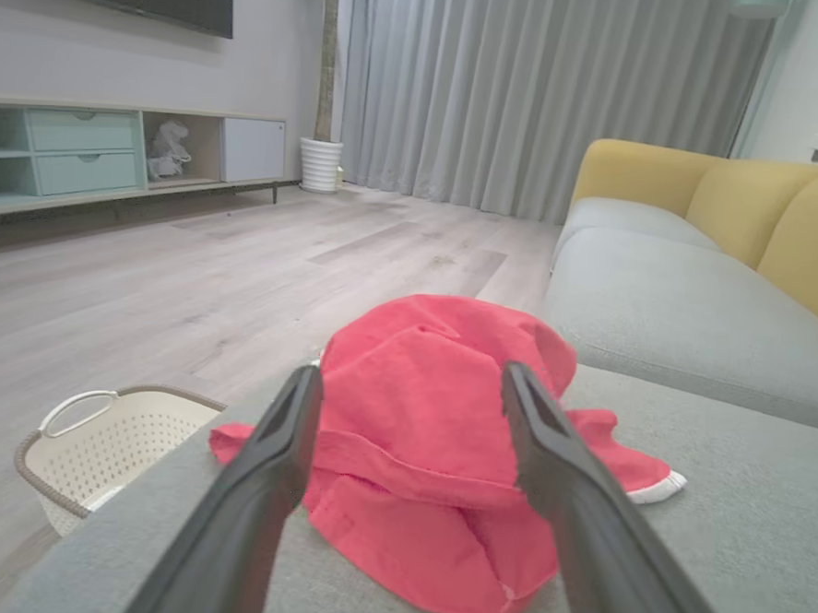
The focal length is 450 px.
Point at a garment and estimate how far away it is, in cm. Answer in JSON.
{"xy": [414, 501], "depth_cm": 23.9}
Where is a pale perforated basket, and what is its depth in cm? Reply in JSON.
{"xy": [82, 460], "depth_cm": 64.9}
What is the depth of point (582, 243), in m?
1.31
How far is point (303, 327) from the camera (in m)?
1.32
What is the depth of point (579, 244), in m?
1.29
